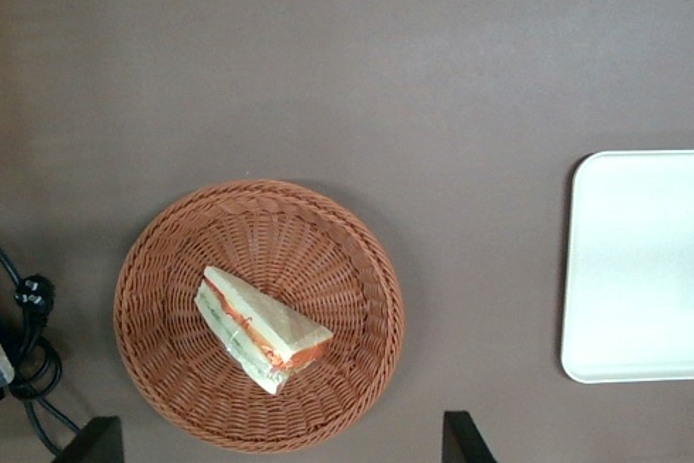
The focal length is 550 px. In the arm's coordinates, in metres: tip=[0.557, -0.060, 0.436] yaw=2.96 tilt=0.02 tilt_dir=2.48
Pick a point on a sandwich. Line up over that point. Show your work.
Sandwich: at (271, 339)
Spot straight below the gripper: (333, 224)
Error right in the image ~ -0.058 m
Error up in the image ~ -0.096 m
Image right, in the arm's axes = (cos(yaw), sin(yaw)) = (cos(2.96), sin(2.96)) = (-0.984, 0.181)
Image up, in the arm's axes = (-sin(yaw), cos(yaw)) = (-0.181, -0.984)
Move = error right * image right + error up * image up = -0.058 * (-0.984, 0.181) + (-0.096) * (-0.181, -0.984) = (0.074, 0.084) m
New position = tip + move = (0.557, -0.060) + (0.074, 0.084) = (0.631, 0.024) m
Length of the move = sqrt(0.074**2 + 0.084**2) = 0.112 m
Lined up to begin with (within 0.02 m)? 0.112 >= 0.02, so no
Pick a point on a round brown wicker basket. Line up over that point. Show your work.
Round brown wicker basket: at (274, 232)
Spot straight below the gripper: (333, 224)
Error right in the image ~ -0.064 m
Error up in the image ~ -0.014 m
Image right, in the arm's axes = (cos(yaw), sin(yaw)) = (cos(2.96), sin(2.96)) = (-0.984, 0.181)
Image up, in the arm's axes = (-sin(yaw), cos(yaw)) = (-0.181, -0.984)
Move = error right * image right + error up * image up = -0.064 * (-0.984, 0.181) + (-0.014) * (-0.181, -0.984) = (0.066, 0.002) m
New position = tip + move = (0.557, -0.060) + (0.066, 0.002) = (0.623, -0.058) m
Length of the move = sqrt(0.066**2 + 0.002**2) = 0.066 m
Lined up to begin with (within 0.02 m)? 0.066 >= 0.02, so no
